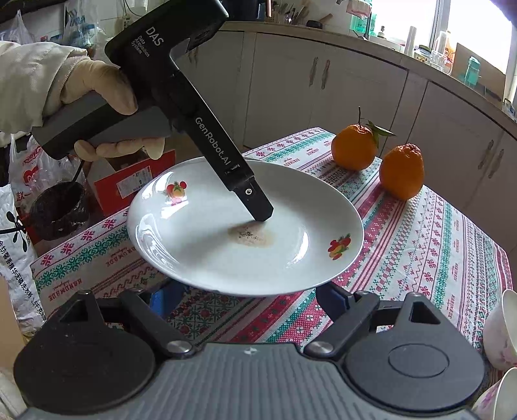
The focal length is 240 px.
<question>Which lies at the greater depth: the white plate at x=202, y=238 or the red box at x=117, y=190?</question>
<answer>the red box</answer>
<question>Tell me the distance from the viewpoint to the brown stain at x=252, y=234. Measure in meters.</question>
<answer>0.179 meters</answer>
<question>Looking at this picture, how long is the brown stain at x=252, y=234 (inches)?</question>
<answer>1.3 inches</answer>
